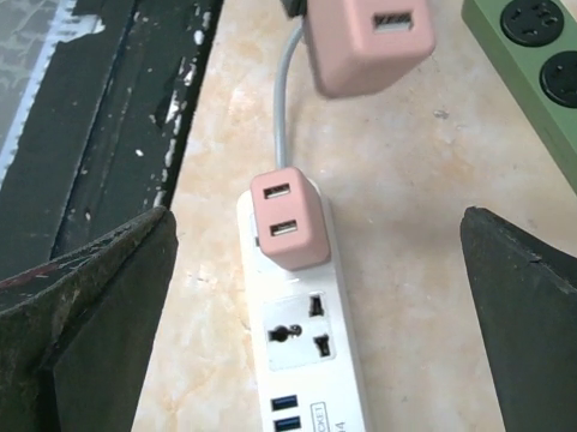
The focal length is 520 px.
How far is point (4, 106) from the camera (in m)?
0.374
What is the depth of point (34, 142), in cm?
35.8
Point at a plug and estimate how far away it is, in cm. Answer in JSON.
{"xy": [368, 35], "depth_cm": 14.2}
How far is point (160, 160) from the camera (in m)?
0.343
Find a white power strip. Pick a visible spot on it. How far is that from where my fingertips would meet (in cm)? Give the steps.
Where the fingertips would meet: at (322, 219), depth ≈ 14.9 cm
White power strip: at (302, 330), depth ≈ 25.9 cm
Ahead = object depth - fingertip depth = 25.9 - 14.9 = 11.0 cm
Right of the fingertips ≈ -1.3 cm
Down from the fingertips ≈ 7.1 cm
Straight-line distance = √(ahead² + right² + down²) = √(11.0² + (-1.3)² + 7.1²) = 13.2 cm
